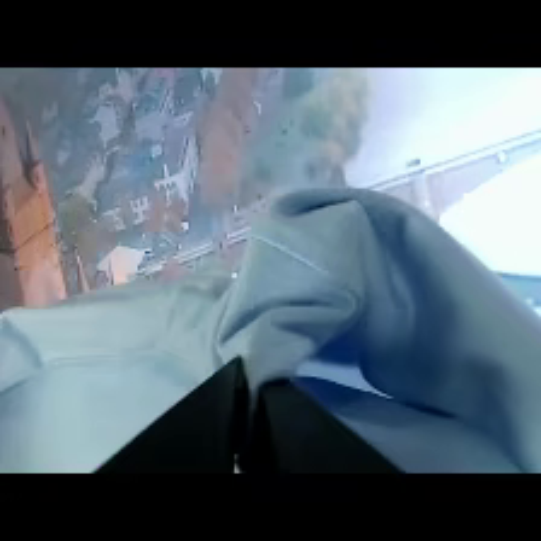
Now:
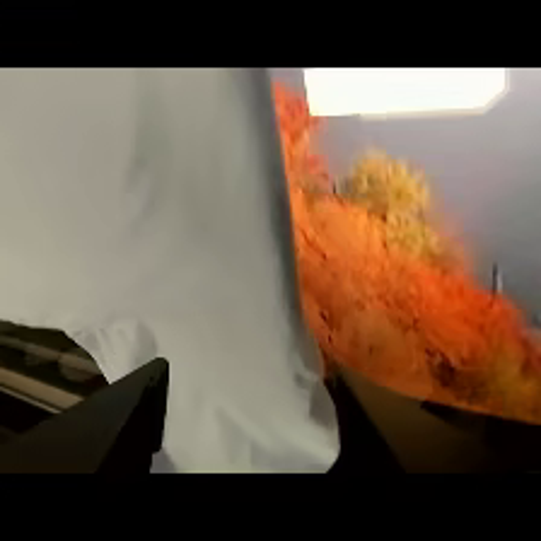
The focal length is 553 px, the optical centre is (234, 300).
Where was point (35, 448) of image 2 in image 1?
on the gripper
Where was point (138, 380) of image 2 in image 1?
on the gripper
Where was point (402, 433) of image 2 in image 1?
on the gripper
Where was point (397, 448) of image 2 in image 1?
on the gripper
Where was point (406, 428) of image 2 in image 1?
on the gripper
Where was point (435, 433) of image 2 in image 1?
on the gripper
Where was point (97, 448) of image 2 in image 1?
on the gripper
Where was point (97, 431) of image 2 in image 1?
on the gripper
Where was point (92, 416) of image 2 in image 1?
on the gripper
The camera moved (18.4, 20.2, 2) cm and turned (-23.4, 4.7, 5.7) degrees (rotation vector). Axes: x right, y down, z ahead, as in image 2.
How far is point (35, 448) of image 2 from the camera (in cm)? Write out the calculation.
In image 1: it moves with the camera, so can't triangulate
Depth by eye ≈ 10.5 cm
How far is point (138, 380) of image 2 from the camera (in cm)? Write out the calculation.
In image 1: it moves with the camera, so can't triangulate
Depth by eye ≈ 14.4 cm
